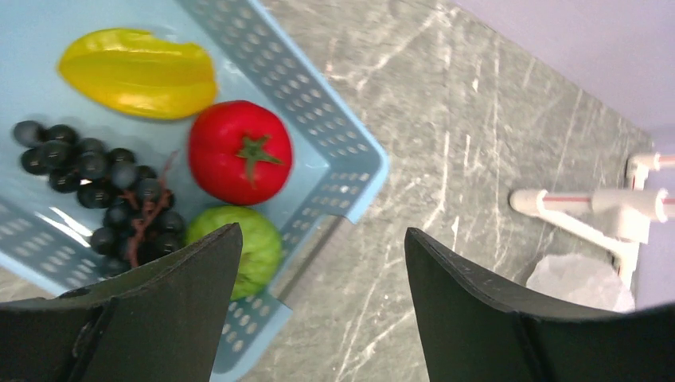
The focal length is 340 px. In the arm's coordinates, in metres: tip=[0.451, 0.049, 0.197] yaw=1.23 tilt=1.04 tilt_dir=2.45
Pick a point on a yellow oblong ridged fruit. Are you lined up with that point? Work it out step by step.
Yellow oblong ridged fruit: pixel (138, 72)
Going straight down, the gripper lands at: (249, 224)
Offset right in the picture ≈ -0.073 m
Offset up in the picture ≈ 0.100 m
Picture right, in the arm's axes = (cos(yaw), sin(yaw)) = (cos(1.23), sin(1.23)) = (0.334, 0.942)
Picture up, in the arm's axes = (-sin(yaw), cos(yaw)) = (-0.942, 0.334)
Move = offset right * picture right + offset up * picture up = -0.073 * (0.334, 0.942) + 0.100 * (-0.942, 0.334) = (-0.119, -0.035) m
Target = tip + move = (0.451, 0.049) + (-0.119, -0.035) = (0.332, 0.014) m
Distance to move = sqrt((-0.119)^2 + (-0.035)^2) = 0.124 m
Lined up (within 0.02 m)? 0.124 >= 0.02, so no
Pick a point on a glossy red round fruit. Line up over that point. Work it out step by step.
Glossy red round fruit: pixel (239, 151)
Going straight down, the gripper lands at: (249, 224)
Offset right in the picture ≈ -0.009 m
Offset up in the picture ≈ 0.052 m
Picture right, in the arm's axes = (cos(yaw), sin(yaw)) = (cos(1.23), sin(1.23)) = (0.334, 0.942)
Picture up, in the arm's axes = (-sin(yaw), cos(yaw)) = (-0.942, 0.334)
Move = offset right * picture right + offset up * picture up = -0.009 * (0.334, 0.942) + 0.052 * (-0.942, 0.334) = (-0.052, 0.009) m
Target = tip + move = (0.451, 0.049) + (-0.052, 0.009) = (0.399, 0.058) m
Distance to move = sqrt((-0.052)^2 + 0.009^2) = 0.053 m
Lined up before the move (within 0.02 m)? 0.053 >= 0.02, so no
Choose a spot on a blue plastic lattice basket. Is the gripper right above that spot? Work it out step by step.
Blue plastic lattice basket: pixel (350, 171)
Going straight down, the gripper lands at: (249, 224)
Offset right in the picture ≈ 0.098 m
Offset up in the picture ≈ 0.047 m
Picture right, in the arm's axes = (cos(yaw), sin(yaw)) = (cos(1.23), sin(1.23)) = (0.334, 0.942)
Picture up, in the arm's axes = (-sin(yaw), cos(yaw)) = (-0.942, 0.334)
Move = offset right * picture right + offset up * picture up = 0.098 * (0.334, 0.942) + 0.047 * (-0.942, 0.334) = (-0.012, 0.108) m
Target = tip + move = (0.451, 0.049) + (-0.012, 0.108) = (0.439, 0.157) m
Distance to move = sqrt((-0.012)^2 + 0.108^2) = 0.109 m
Lined up (within 0.02 m)? 0.109 >= 0.02, so no
